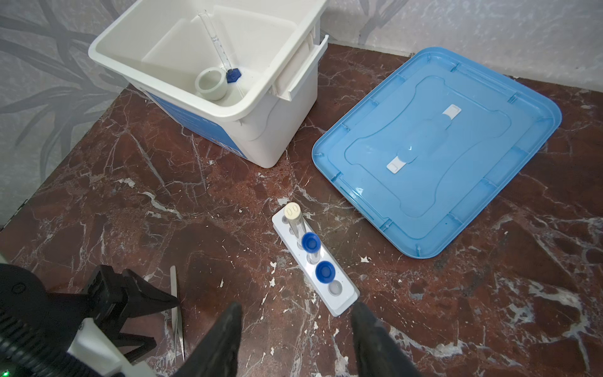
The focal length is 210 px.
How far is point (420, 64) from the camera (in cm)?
41.7
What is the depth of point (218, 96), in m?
0.467
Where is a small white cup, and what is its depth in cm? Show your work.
Pixel: (210, 81)
Edge pixels: (194, 84), (227, 84)
Size in the image = 227 − 194 = 33 px
Real size ≈ 7.3 cm
Distance from the camera = focal length × real size ÷ size in the image = 210 × 7.3 ÷ 33 = 46.5 cm
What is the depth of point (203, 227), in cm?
38.0
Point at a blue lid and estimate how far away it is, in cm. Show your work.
Pixel: (430, 145)
Edge pixels: (362, 213), (500, 74)
Size in the image = √((500 − 362)² + (213 − 74)²) = 196 px
Real size ≈ 33.7 cm
Distance from the camera = focal length × real size ÷ size in the image = 210 × 33.7 ÷ 196 = 36.1 cm
